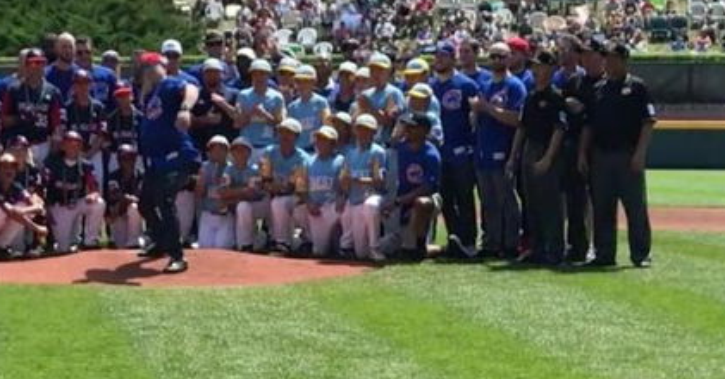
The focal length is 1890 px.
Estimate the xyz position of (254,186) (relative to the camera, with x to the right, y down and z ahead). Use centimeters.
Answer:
(-104, -3, 1814)

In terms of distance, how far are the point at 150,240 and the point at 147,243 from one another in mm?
303

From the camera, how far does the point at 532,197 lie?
56.3ft

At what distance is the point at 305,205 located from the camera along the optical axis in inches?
705

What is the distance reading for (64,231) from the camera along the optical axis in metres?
18.0

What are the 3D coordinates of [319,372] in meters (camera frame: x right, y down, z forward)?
(-0.27, 1.16, 11.91)

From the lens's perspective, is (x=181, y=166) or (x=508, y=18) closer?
(x=181, y=166)

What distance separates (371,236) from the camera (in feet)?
57.7

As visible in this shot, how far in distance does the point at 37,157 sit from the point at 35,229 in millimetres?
817

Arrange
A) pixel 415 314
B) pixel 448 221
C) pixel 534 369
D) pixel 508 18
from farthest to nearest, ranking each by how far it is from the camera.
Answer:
1. pixel 508 18
2. pixel 448 221
3. pixel 415 314
4. pixel 534 369

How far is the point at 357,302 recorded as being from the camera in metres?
14.8

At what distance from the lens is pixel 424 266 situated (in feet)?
56.6

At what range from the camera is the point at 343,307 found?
14489 mm

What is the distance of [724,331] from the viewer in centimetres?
1348

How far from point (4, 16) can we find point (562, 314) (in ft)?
83.6

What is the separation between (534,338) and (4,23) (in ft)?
85.6

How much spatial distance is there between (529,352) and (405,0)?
3707cm

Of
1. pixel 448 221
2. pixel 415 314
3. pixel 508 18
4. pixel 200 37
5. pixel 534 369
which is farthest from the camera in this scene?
pixel 508 18

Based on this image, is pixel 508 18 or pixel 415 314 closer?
pixel 415 314

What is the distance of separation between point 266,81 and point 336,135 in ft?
3.22

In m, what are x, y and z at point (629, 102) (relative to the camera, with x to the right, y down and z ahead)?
(2.32, -0.75, 16.59)

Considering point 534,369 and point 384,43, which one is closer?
point 534,369

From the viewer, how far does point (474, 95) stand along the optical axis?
58.4ft
